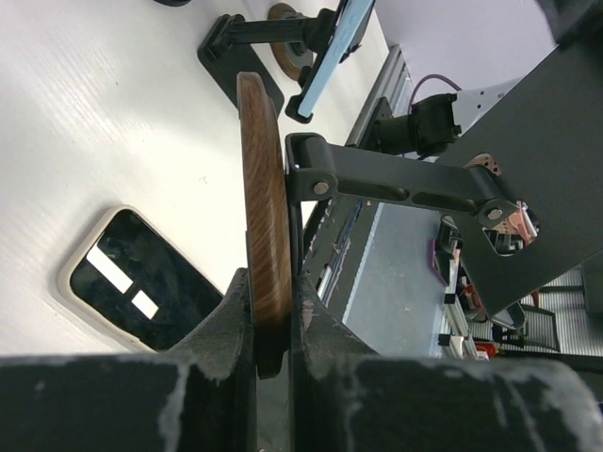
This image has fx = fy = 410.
depth of the spot at pixel x=462, y=291 ... 1.066 m
depth at the spot at pixel x=230, y=108 ... 0.399 m
distance from camera to the spot at pixel x=8, y=46 ... 0.232 m
distance from camera to the spot at pixel x=508, y=42 ... 0.823 m
more distant: the spot at pixel x=210, y=42 or the spot at pixel x=28, y=210 ... The spot at pixel x=210, y=42
depth of the spot at pixel x=49, y=43 ... 0.253 m
